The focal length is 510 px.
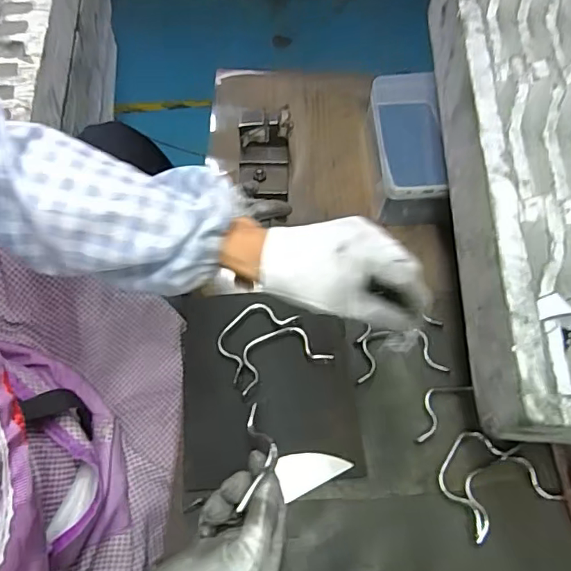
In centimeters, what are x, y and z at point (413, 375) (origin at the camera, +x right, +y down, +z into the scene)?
(13.5, 9.6, 56.1)

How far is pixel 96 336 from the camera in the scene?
1.924ft

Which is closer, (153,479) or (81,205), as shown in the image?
(81,205)

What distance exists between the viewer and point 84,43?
29.09 inches

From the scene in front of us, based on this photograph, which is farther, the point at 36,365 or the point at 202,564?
the point at 36,365

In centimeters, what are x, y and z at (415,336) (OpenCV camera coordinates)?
(14.2, 5.5, 57.6)

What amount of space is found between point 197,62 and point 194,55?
28 millimetres

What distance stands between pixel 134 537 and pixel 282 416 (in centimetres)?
19.9

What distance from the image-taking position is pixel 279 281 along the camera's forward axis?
362mm

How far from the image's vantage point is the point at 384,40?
204.0cm

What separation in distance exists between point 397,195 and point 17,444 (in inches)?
17.78

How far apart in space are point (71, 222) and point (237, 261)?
0.399 feet

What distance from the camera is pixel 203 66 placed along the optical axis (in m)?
2.06

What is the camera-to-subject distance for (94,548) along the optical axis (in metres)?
0.49

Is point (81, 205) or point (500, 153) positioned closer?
point (81, 205)

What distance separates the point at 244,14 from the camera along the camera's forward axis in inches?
78.56

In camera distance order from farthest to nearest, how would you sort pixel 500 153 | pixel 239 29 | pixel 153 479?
1. pixel 239 29
2. pixel 153 479
3. pixel 500 153

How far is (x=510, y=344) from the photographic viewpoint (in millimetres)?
401

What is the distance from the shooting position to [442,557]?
1.617ft

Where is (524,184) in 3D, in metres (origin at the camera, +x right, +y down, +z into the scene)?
(0.226, -0.096, 0.499)

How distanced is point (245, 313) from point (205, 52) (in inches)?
70.02

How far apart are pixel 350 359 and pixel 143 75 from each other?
6.268ft

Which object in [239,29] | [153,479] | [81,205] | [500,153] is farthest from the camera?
[239,29]
